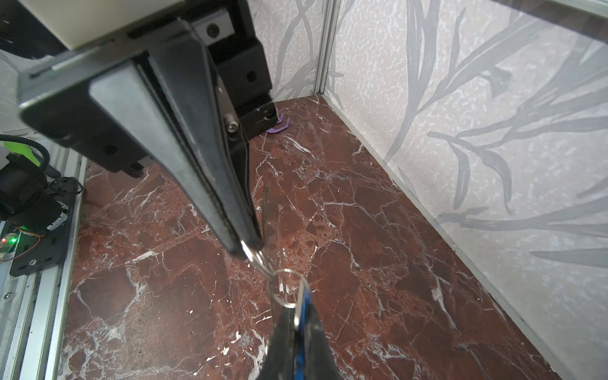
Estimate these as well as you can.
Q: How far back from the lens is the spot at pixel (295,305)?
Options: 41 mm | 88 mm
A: 88 mm
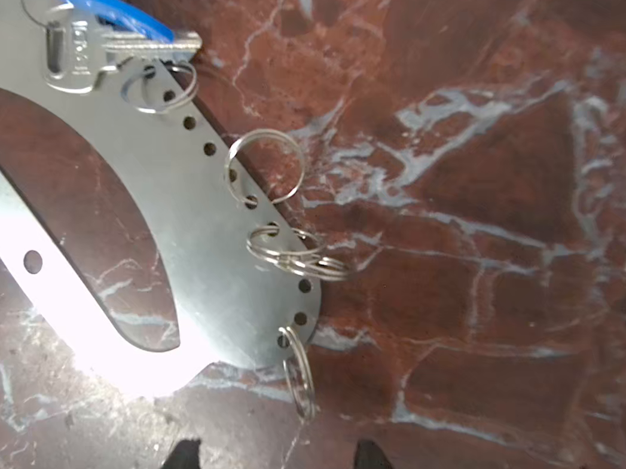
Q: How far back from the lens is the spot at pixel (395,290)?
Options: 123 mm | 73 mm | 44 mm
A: 123 mm
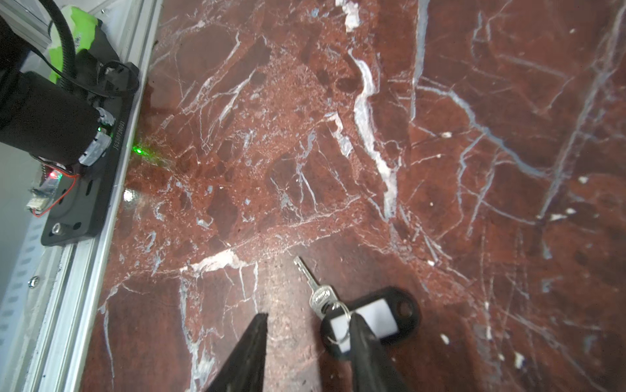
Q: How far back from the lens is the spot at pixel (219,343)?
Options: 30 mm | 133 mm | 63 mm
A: 133 mm
